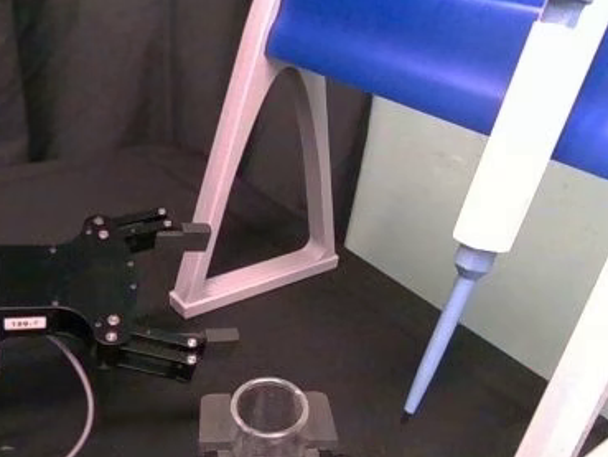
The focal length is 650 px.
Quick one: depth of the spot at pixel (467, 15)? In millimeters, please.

About 346mm

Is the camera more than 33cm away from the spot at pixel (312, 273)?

Yes

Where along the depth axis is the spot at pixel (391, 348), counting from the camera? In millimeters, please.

About 521mm

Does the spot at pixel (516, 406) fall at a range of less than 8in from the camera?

No

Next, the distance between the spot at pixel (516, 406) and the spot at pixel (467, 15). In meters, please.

About 0.282m

